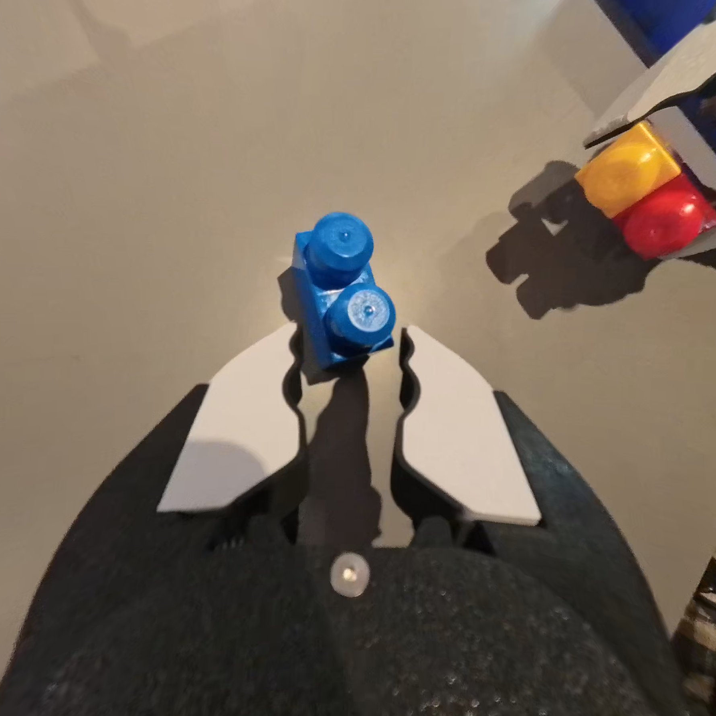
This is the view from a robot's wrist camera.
Which lies at a shorter distance from the camera: the pale round screw at (350, 577) or point (345, 90)?
pale round screw at (350, 577)
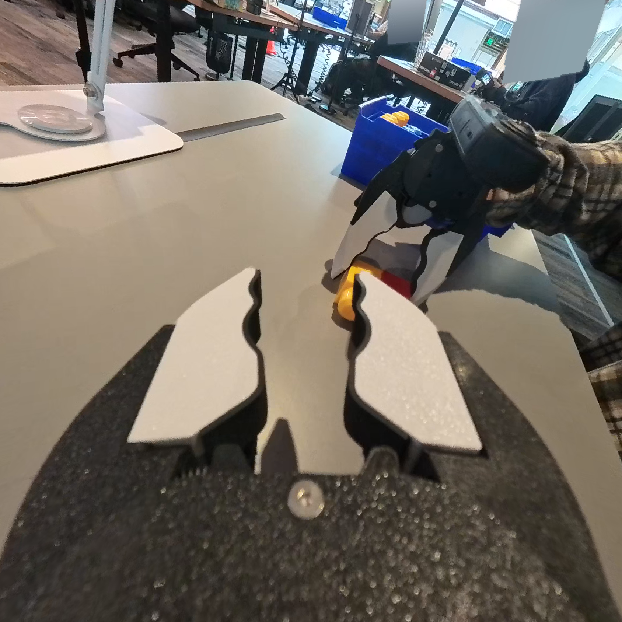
Which lies at a shorter distance from the camera: point (491, 251) or point (375, 52)?
point (491, 251)
